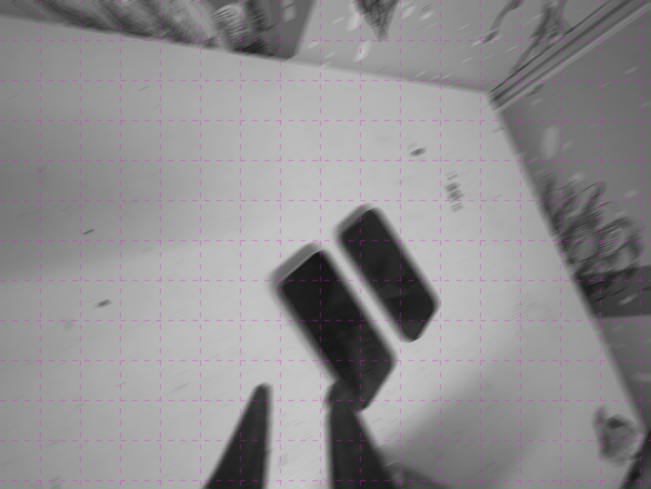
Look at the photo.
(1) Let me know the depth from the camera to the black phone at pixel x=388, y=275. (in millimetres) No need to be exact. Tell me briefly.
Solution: Roughly 348 mm.
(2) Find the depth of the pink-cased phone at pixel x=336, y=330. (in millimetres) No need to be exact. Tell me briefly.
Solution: It's 288 mm away.
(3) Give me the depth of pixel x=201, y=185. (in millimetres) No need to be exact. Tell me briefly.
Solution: Its depth is about 265 mm.
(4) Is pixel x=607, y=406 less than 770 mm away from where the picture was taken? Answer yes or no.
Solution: yes
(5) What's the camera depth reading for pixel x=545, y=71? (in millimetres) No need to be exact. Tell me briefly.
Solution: It's 635 mm away.
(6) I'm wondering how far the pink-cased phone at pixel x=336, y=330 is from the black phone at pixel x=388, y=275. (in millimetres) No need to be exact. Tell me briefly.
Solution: About 101 mm.
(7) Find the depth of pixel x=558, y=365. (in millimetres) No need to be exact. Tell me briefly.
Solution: 496 mm from the camera.
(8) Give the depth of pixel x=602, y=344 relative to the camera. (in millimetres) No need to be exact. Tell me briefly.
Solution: 596 mm or so.
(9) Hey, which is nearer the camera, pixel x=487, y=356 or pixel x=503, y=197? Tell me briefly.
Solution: I'd say pixel x=487, y=356.
